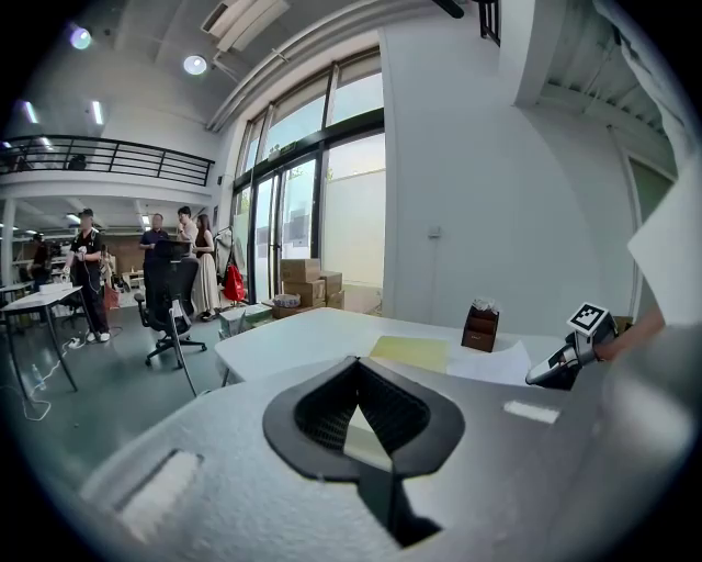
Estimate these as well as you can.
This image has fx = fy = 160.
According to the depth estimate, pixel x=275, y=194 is 2.22 meters from the camera.
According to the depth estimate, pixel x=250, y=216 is 2.54 meters from the camera.
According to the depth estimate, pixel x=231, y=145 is 2.59 meters from the camera.
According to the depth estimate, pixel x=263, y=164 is 2.28 meters from the camera.
